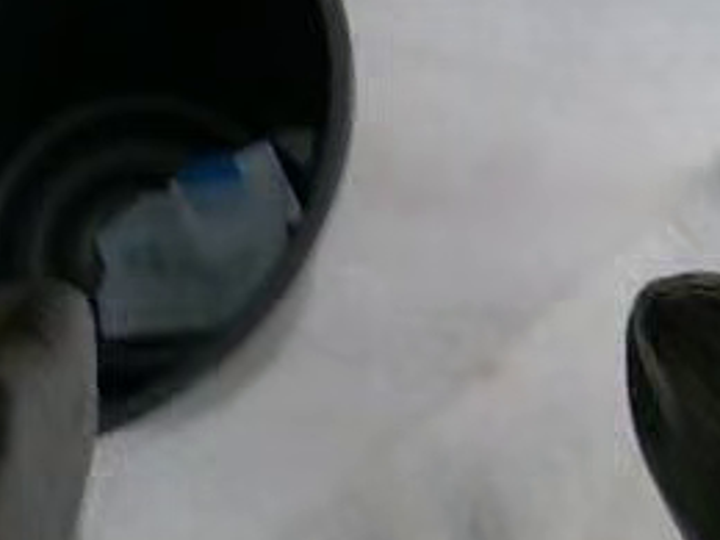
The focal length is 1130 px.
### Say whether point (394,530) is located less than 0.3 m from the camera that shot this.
Nope.

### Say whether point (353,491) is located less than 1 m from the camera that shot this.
Yep.

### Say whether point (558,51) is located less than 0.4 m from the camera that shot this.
Nope.

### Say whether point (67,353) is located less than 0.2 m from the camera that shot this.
Yep.

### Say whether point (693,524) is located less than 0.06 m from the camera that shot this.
Nope.

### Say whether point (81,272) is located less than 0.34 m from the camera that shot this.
Nope.

